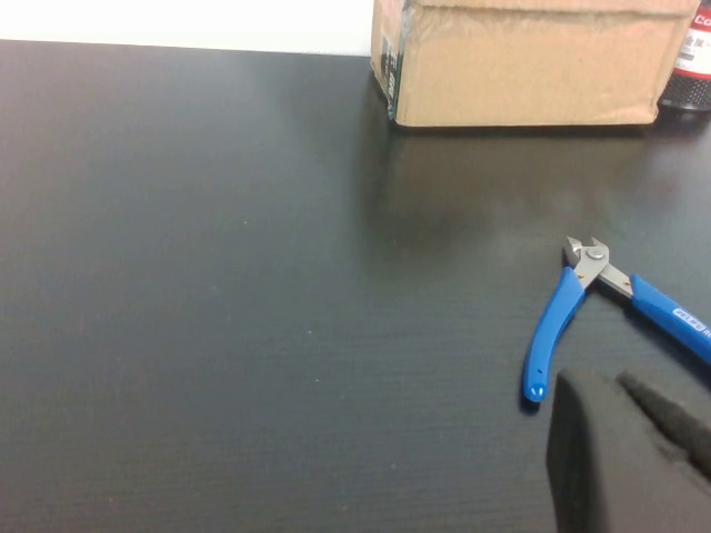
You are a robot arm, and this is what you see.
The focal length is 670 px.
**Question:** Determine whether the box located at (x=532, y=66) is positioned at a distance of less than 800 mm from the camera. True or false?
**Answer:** true

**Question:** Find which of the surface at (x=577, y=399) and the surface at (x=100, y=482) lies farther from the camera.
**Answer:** the surface at (x=100, y=482)

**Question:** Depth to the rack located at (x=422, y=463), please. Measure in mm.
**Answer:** not in the image

